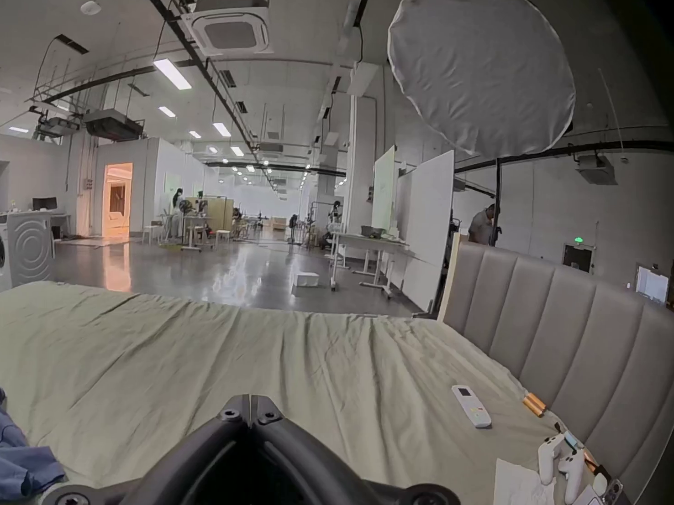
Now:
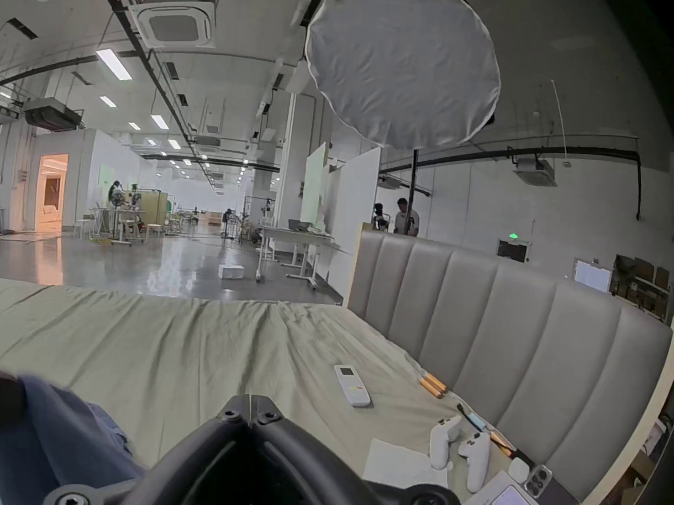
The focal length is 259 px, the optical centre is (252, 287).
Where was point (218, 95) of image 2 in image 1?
[277, 101]
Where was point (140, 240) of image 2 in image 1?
[209, 246]
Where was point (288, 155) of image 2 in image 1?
[353, 159]
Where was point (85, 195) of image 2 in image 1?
[152, 202]
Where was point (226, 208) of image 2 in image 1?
[291, 213]
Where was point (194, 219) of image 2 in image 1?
[259, 225]
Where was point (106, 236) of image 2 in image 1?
[174, 241]
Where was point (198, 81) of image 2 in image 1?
[256, 88]
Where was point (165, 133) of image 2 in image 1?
[227, 140]
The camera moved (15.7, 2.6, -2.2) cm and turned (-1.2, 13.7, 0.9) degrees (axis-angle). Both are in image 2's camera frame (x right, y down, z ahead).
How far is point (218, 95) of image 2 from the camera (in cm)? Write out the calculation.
In image 1: (277, 101)
Lens distortion: too large to triangulate
Depth by eye: about 605.6 cm
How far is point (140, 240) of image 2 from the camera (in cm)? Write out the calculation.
In image 1: (209, 246)
Lens distortion: too large to triangulate
Depth by eye: about 564.2 cm
